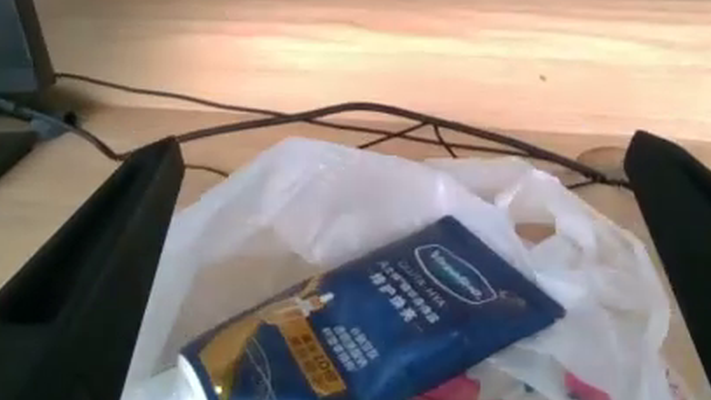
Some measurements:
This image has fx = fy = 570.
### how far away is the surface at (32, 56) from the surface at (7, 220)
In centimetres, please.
Roughly 15.7cm.

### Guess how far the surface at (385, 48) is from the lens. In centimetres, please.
About 45.0cm.

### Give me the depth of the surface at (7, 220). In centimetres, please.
Its depth is about 46.2cm.

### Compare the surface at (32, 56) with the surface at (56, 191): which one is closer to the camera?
That would be the surface at (32, 56).

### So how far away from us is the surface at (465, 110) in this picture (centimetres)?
It's 45.9cm away.

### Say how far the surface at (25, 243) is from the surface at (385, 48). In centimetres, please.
Roughly 31.0cm.

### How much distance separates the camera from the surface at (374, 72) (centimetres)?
The surface at (374, 72) sits about 46.7cm away.

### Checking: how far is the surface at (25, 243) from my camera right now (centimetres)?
The surface at (25, 243) sits about 43.3cm away.

